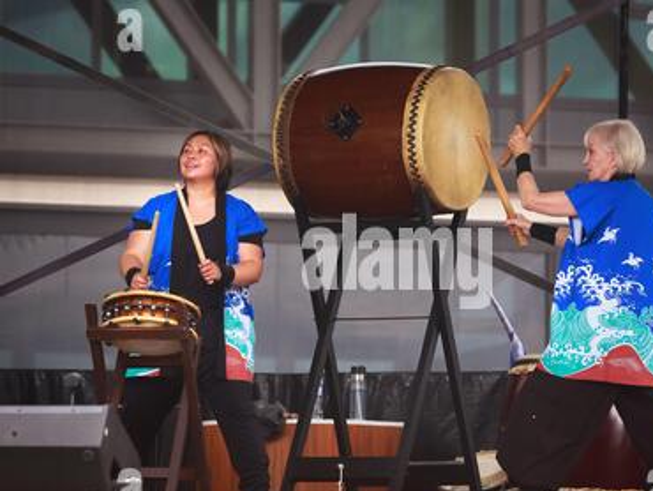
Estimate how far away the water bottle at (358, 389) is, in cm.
1312.1
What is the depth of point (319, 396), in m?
12.680
